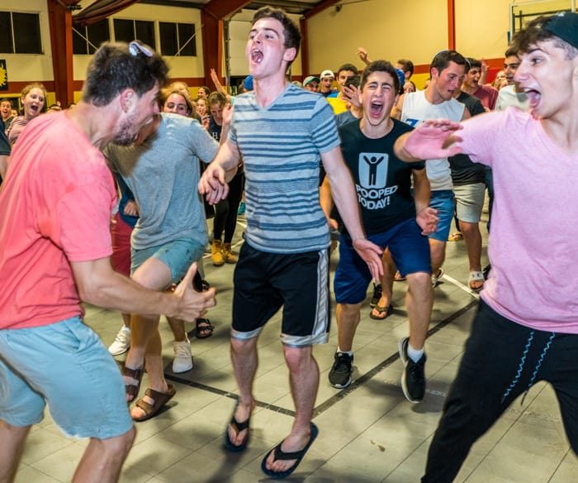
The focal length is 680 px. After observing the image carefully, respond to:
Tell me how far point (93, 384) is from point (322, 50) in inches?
904

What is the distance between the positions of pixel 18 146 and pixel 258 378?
2490 millimetres

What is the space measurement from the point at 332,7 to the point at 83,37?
9.31m

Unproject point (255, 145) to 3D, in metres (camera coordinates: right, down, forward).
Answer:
(-0.16, -0.45, 3.21)

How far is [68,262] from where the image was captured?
2291mm

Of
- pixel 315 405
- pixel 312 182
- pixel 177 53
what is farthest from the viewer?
pixel 177 53

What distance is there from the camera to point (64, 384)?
229 cm

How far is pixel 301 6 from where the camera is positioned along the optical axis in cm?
2356

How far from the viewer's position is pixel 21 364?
90.4 inches

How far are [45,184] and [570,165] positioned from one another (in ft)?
5.39

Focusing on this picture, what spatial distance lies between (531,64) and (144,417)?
278 centimetres

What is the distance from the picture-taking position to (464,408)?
2.36m

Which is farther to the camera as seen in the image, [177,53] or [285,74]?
[177,53]

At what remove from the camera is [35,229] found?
2197mm

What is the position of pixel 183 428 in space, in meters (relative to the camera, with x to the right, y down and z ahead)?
(-0.58, 1.02, 3.72)

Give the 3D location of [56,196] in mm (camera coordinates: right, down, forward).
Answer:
(-721, -140, 2109)

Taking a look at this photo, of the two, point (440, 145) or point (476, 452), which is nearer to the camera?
point (440, 145)

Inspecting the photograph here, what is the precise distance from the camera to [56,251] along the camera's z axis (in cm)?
225

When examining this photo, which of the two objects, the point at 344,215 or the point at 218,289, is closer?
the point at 344,215

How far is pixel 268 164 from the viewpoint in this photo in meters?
3.18

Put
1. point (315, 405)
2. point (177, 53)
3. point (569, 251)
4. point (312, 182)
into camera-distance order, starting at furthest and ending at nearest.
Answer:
point (177, 53) → point (315, 405) → point (312, 182) → point (569, 251)

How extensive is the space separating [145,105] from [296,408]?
168 centimetres

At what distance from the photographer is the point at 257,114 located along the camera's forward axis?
3223 millimetres
